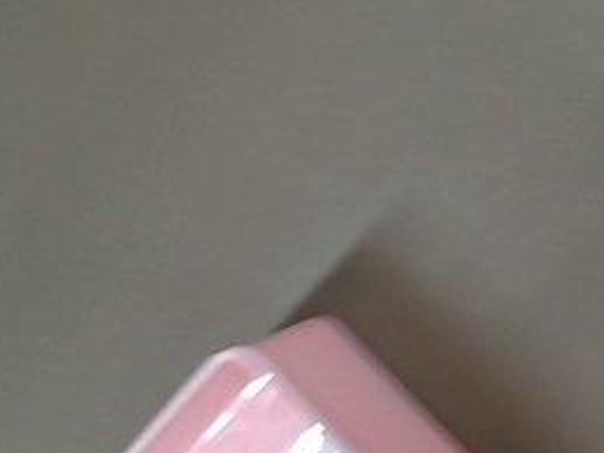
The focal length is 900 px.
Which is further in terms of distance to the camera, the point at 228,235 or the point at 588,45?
the point at 228,235

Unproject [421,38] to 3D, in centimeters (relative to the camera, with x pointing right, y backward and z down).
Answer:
(5.8, -43.2, -8.9)

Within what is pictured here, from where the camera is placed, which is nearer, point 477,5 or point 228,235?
point 477,5

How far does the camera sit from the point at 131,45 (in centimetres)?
49.0

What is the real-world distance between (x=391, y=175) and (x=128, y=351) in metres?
0.184

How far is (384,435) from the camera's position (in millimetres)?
400

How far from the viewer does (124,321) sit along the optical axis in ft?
1.683

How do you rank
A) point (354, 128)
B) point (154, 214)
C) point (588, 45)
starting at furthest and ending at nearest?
point (154, 214), point (354, 128), point (588, 45)

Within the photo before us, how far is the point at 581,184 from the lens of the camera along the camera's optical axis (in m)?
0.412

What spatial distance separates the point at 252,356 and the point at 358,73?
0.156 metres

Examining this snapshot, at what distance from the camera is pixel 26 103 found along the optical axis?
51.9 cm

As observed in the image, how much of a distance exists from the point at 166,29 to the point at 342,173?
4.70 inches

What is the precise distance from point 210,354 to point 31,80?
7.04 inches

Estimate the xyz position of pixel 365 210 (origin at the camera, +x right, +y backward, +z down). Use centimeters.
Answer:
(3.3, -45.2, -0.8)

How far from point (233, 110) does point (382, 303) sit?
0.408 ft

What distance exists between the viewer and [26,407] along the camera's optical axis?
21.48 inches

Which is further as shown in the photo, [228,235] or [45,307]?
[45,307]

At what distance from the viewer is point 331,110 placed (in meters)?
0.453

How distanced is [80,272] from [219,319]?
8.8 centimetres

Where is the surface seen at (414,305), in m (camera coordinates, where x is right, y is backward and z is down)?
(0.057, -0.449, 0.040)

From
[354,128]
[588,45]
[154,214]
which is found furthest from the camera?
[154,214]

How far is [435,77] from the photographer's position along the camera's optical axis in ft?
1.416

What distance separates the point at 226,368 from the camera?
0.381 meters
